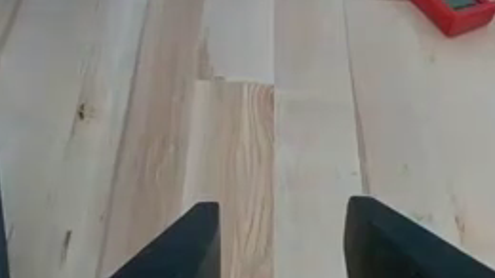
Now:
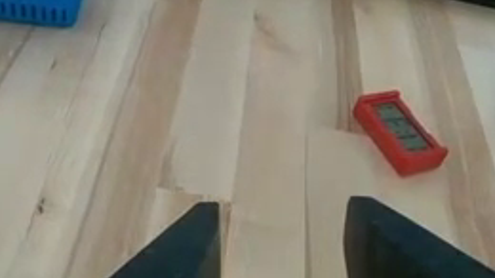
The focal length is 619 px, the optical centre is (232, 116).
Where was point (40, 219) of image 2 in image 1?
[82, 124]
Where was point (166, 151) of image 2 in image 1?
[200, 42]
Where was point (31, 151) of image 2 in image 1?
[63, 60]
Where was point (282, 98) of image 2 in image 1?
out of view
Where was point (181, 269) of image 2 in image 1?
on the gripper
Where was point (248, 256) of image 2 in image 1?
[297, 135]
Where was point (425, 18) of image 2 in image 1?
out of view
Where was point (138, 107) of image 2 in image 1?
[165, 3]
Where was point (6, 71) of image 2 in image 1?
out of view
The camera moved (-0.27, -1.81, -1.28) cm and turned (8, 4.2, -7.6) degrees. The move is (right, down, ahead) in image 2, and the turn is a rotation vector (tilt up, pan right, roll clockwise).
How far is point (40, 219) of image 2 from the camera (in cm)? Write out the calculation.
In image 1: (82, 124)
Lens distortion: small
Corrected for the turn = (82, 124) rotated by (-8, -4.2, 7.6) degrees = (26, 188)
Disparity in y = 188 - 219 = -31 px
Pixels from centre = 188 - 116 = 72 px
Depth = (focal length * move down - pixels from centre * move ahead) / disparity = (619 * (-1.81) - 72 * (-1.28)) / (-31) = (-1120.39 - (-92.16)) / (-31) = -1028.23 / (-31) = 33.2 cm
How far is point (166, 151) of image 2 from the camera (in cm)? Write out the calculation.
In image 1: (200, 42)
Lens distortion: small
Corrected for the turn = (200, 42) rotated by (-8, -4.2, 7.6) degrees = (159, 122)
Disparity in y = 122 - 151 = -29 px
Pixels from centre = 122 - 116 = 6 px
Depth = (focal length * move down - pixels from centre * move ahead) / disparity = (619 * (-1.81) - 6 * (-1.28)) / (-29) = (-1120.39 - (-7.68)) / (-29) = -1112.71 / (-29) = 38.4 cm
